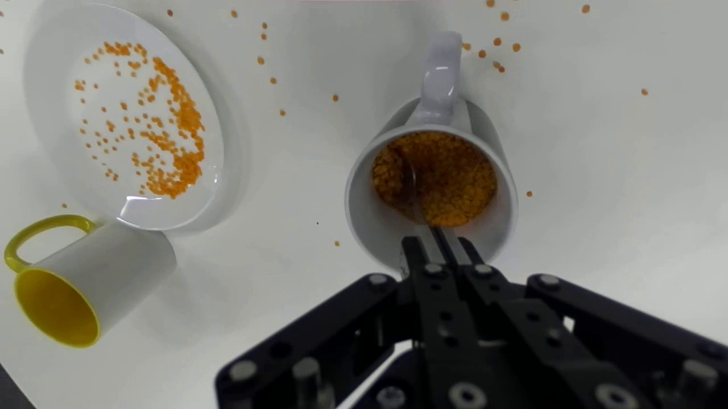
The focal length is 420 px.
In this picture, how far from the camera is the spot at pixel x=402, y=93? 28.5 cm.
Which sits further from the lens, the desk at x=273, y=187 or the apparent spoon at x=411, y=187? The desk.
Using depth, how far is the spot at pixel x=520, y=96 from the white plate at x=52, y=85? 36.6 cm.
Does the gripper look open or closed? Closed, or nearly so
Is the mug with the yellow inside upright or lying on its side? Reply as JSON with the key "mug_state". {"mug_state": "lying on its side"}
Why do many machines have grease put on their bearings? Grease reduces friction and wear between the moving parts.
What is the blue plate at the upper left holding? The plate is white; it holds small orange grains.
